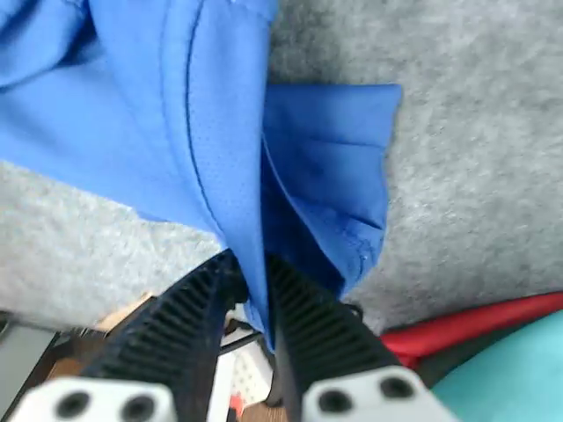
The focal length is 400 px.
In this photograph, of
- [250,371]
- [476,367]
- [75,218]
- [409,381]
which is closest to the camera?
[409,381]

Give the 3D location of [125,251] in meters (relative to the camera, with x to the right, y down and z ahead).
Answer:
(-0.085, 0.026, 0.225)

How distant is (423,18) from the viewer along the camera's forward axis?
0.134 metres

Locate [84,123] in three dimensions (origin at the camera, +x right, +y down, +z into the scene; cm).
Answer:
(-7.9, -3.4, 16.6)

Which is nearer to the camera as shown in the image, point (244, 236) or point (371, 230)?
point (244, 236)

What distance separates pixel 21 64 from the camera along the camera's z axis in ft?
0.501

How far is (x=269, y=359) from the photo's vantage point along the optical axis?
0.265 meters

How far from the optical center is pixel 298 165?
0.165 meters

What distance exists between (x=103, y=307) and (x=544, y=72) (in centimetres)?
26.5

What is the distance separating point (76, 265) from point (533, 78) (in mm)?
244

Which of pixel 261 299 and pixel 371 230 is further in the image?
pixel 371 230

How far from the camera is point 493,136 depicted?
0.516 ft

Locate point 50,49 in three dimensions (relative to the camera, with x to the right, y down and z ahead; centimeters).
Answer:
(-8.3, -5.8, 14.8)

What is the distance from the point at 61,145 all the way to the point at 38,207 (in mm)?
56

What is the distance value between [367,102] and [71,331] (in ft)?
0.847

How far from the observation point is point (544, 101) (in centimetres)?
14.7

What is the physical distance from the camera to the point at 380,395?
0.075 metres

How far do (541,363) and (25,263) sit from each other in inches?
10.86

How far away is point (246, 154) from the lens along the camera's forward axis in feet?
0.359

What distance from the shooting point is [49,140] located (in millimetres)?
173

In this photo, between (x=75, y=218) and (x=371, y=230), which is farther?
(x=75, y=218)

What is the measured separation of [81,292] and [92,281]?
0.054 ft

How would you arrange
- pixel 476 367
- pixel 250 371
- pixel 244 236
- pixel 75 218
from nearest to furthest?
1. pixel 244 236
2. pixel 476 367
3. pixel 75 218
4. pixel 250 371
